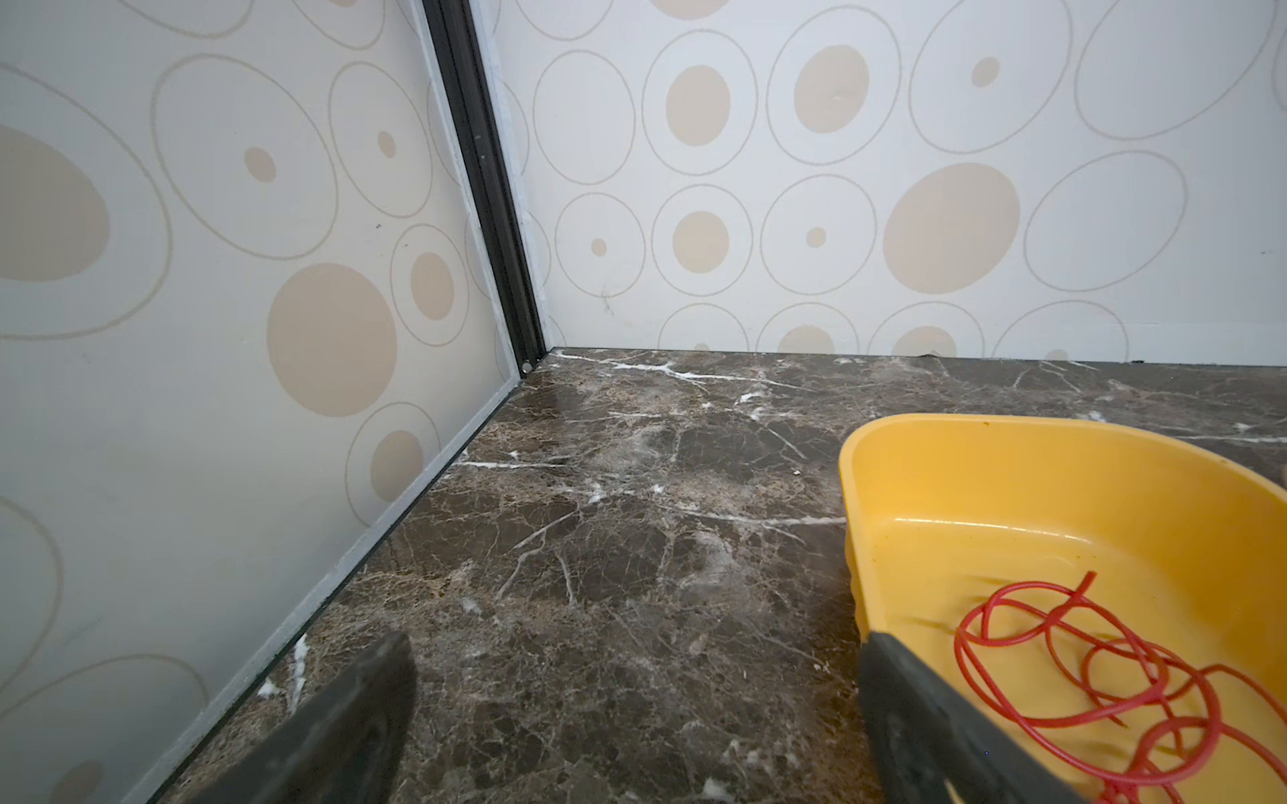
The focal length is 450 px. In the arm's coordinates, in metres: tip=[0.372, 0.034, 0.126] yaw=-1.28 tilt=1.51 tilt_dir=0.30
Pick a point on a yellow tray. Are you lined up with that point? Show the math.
Yellow tray: pixel (985, 504)
Where the gripper would land if it went straight down: below the image
Gap right in the image: about 0.183 m
Gap up in the image: about 0.128 m
Image right, in the arm's axes = (cos(yaw), sin(yaw)) = (cos(-1.28), sin(-1.28)) = (0.287, -0.958)
Image up, in the arm's axes = (-sin(yaw), cos(yaw)) = (0.958, 0.287)
Move = gap right * image right + gap up * image up = 0.183 * (0.287, -0.958) + 0.128 * (0.958, 0.287) = (0.175, -0.139) m
Target = tip + move = (0.372, 0.034) + (0.175, -0.139) = (0.547, -0.105) m
Distance to move = sqrt(0.175^2 + (-0.139)^2) = 0.223 m
Lined up (within 0.02 m)? 0.223 >= 0.02, so no
